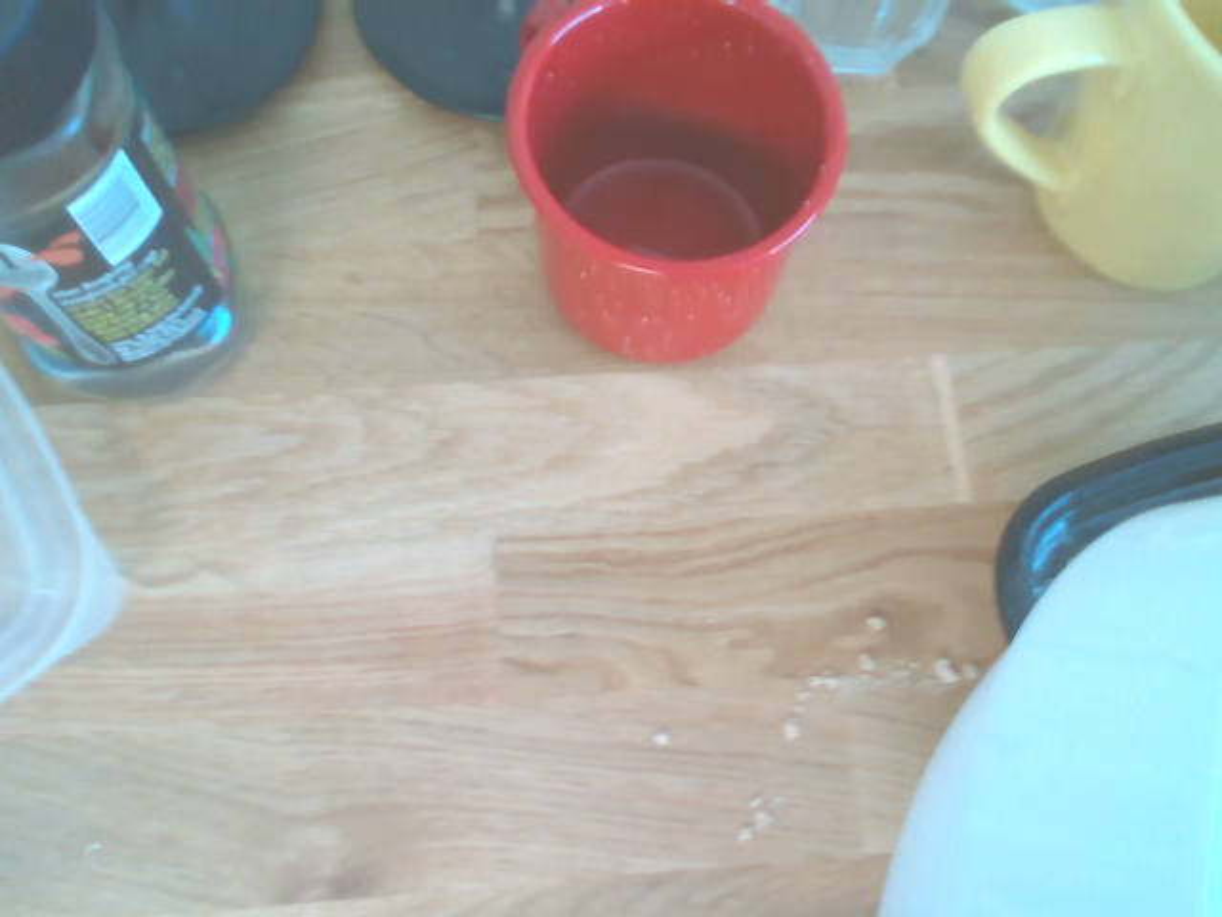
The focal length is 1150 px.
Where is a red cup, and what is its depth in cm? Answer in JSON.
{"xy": [680, 134], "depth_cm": 36.0}
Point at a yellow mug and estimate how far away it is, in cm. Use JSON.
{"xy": [1127, 170], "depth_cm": 32.0}
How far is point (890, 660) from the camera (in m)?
0.334
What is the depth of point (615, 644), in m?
0.333
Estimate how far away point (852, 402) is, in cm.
35.7
